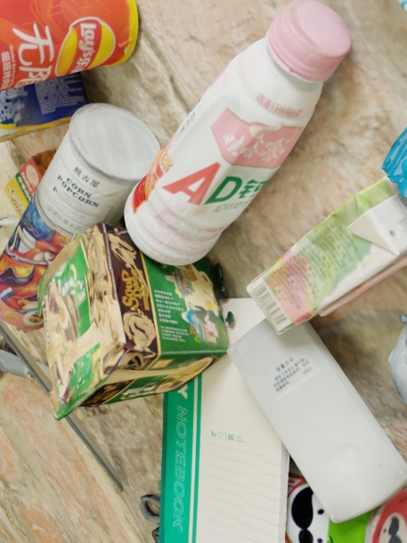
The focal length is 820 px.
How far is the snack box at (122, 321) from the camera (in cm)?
60.3
